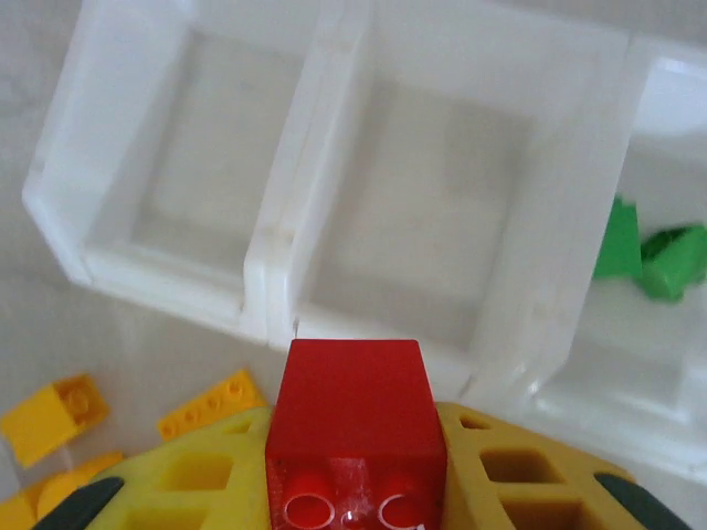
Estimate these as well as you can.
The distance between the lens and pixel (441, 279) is 25.8 centimeters.
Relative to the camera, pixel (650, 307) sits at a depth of 24.8 centimeters.
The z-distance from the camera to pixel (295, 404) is 8.0 centimeters.
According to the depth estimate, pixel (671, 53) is 17.9 centimeters from the camera.
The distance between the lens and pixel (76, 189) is 22.5 centimeters.
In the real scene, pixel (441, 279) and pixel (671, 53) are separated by 14.8 centimeters, point to point.
